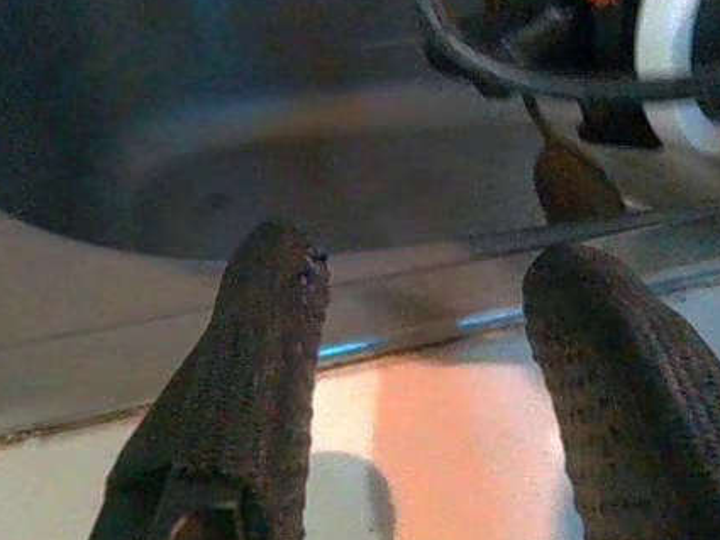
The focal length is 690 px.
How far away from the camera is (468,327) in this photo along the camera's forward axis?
0.134 meters

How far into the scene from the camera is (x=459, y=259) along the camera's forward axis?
5.84 inches

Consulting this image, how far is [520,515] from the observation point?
10.9 centimetres

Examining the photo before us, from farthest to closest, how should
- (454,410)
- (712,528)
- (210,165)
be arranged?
(210,165) → (454,410) → (712,528)

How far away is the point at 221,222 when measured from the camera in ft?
1.380

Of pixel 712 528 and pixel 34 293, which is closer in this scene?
pixel 712 528

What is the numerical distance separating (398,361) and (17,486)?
6.7cm

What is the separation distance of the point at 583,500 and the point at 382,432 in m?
0.045

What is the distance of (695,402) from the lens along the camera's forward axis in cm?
6.6

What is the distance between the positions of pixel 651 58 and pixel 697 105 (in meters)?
0.016

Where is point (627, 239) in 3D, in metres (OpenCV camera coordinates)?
(0.064, -0.007, 0.161)

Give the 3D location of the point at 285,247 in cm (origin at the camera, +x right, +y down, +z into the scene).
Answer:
(-1.1, -0.3, 9.6)

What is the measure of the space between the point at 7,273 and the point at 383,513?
3.78 inches

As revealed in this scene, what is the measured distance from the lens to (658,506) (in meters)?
0.064

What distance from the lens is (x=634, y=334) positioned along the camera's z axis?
75 mm

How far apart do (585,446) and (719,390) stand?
0.017 m

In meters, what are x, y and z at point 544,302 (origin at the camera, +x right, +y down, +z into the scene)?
(0.026, 0.005, 0.096)

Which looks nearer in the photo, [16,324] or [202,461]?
[202,461]

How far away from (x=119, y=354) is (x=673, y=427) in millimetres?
99

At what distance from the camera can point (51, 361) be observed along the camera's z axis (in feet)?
0.420

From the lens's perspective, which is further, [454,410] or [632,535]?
[454,410]

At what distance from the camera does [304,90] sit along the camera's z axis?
18.92 inches

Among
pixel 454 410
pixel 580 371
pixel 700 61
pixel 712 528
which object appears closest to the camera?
pixel 712 528
